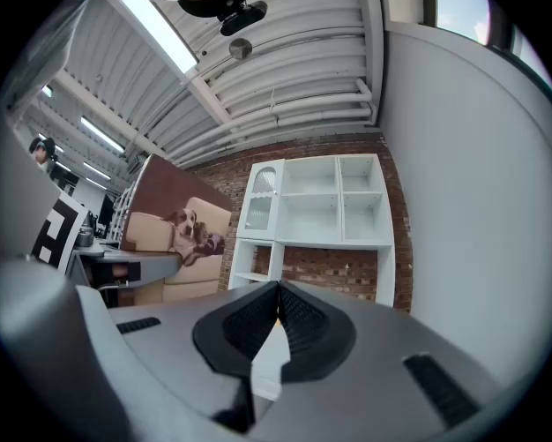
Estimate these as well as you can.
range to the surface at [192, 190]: 165 millimetres
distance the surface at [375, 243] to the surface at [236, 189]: 1492 millimetres
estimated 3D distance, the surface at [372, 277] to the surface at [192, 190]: 1131 millimetres
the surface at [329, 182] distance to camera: 1076 millimetres
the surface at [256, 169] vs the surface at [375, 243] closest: the surface at [375, 243]
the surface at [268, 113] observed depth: 1171 millimetres
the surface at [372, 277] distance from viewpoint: 804 millimetres
